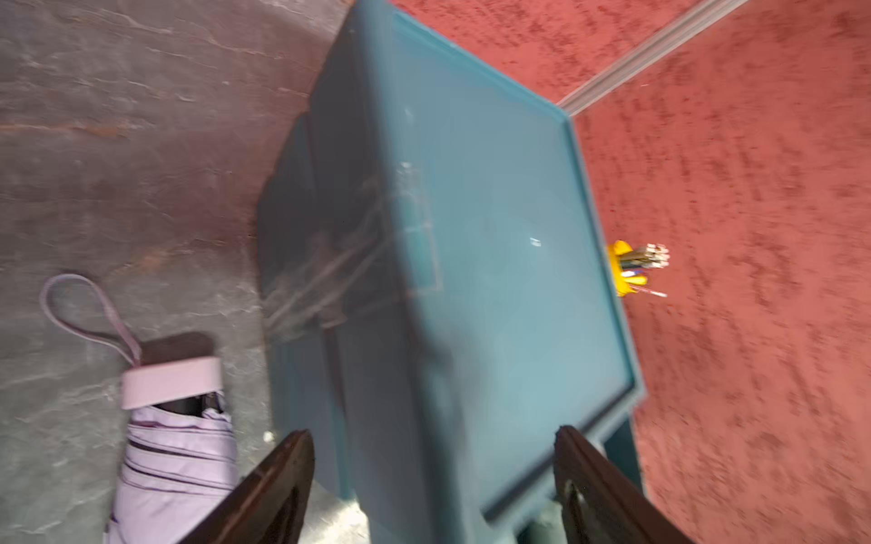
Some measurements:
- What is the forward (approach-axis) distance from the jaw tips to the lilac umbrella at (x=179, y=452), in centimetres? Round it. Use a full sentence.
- Along where the gripper points, the separation between its tips and the lilac umbrella at (x=179, y=452) is 7 centimetres.
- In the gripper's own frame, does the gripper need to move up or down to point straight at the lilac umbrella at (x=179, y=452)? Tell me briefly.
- Go down.
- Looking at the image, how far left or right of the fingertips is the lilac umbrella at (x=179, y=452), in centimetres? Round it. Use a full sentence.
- Relative to the jaws, the side-to-side position of the lilac umbrella at (x=179, y=452) is 17 centimetres to the left.
